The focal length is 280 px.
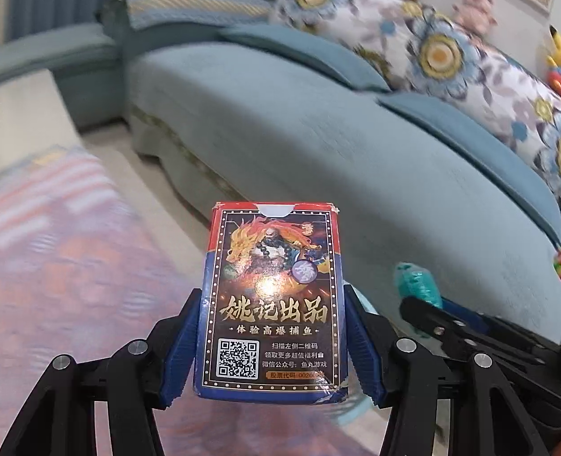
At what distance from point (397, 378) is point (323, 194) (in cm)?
41.4

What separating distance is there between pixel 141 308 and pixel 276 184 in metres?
0.387

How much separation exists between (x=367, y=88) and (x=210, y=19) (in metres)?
0.659

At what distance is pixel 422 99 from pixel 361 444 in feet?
2.625

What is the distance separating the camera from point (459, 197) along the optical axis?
0.437 m

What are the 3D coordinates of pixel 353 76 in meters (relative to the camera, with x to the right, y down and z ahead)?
(0.215, -0.437, 0.693)

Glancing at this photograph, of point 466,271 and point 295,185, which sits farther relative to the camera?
point 295,185

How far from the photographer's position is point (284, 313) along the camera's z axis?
0.098 m

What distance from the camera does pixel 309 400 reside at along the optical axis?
0.088 meters

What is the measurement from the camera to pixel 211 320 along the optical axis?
3.88 inches

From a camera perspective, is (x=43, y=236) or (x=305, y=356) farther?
(x=43, y=236)

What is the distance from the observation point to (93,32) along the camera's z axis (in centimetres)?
82.9

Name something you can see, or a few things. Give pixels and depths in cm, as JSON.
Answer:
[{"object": "long teal sofa", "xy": [363, 161], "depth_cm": 44.1}]

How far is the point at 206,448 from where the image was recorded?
5.02 inches

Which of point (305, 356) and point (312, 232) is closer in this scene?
point (305, 356)

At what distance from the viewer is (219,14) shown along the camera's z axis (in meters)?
0.824

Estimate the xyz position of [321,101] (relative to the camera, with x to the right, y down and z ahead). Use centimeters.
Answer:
(9.3, -28.4, 56.9)

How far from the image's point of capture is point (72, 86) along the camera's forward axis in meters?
0.738
